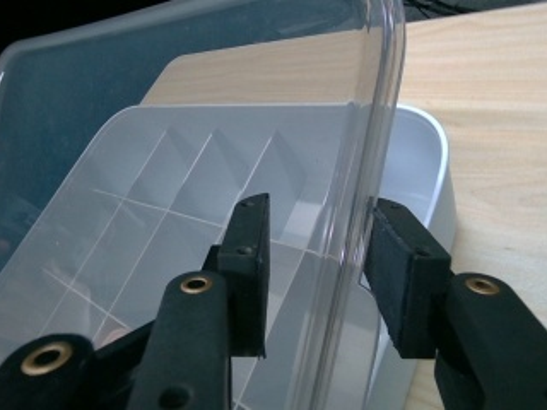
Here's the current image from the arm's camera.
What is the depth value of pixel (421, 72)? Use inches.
11.6 inches
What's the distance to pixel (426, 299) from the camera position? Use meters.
0.073 meters
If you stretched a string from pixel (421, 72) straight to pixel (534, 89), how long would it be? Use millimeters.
83 millimeters
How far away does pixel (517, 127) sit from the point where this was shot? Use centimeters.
22.9 centimeters
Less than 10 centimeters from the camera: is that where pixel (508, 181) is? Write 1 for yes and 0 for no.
0
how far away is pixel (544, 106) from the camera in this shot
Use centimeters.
22.7 centimeters
